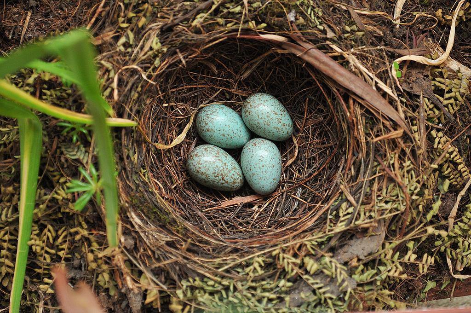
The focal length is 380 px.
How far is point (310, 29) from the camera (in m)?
0.155
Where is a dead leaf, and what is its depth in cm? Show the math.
Position in the image: (336, 74)
Opposite edges: (228, 35), (410, 134)
Size in the image = √((410 − 228)² + (134 − 35)²) = 207 px
True size ≈ 8.6 cm
Depth = focal length × true size ÷ size in the image = 380 × 8.6 ÷ 207 = 15.8 cm
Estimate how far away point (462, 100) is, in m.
0.162
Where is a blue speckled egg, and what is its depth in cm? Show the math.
Position in the image: (215, 168)
Opposite edges: (189, 153), (242, 184)
Size in the image = √((242 − 189)² + (184 − 153)²) = 61 px
True size ≈ 2.9 cm
Depth = focal length × true size ÷ size in the image = 380 × 2.9 ÷ 61 = 18.1 cm
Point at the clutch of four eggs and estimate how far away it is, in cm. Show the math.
Position in the image: (237, 137)
Opposite edges: (196, 181), (285, 108)
Size in the image = √((285 − 196)² + (181 − 108)²) = 115 px
True size ≈ 5.4 cm
Depth = focal length × true size ÷ size in the image = 380 × 5.4 ÷ 115 = 17.8 cm
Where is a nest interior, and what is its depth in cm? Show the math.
Position in the image: (231, 89)
Opposite edges: (169, 51), (313, 211)
Size in the image = √((313 − 169)² + (211 − 51)²) = 215 px
True size ≈ 10.1 cm
Depth = focal length × true size ÷ size in the image = 380 × 10.1 ÷ 215 = 17.9 cm
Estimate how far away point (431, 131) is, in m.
0.158
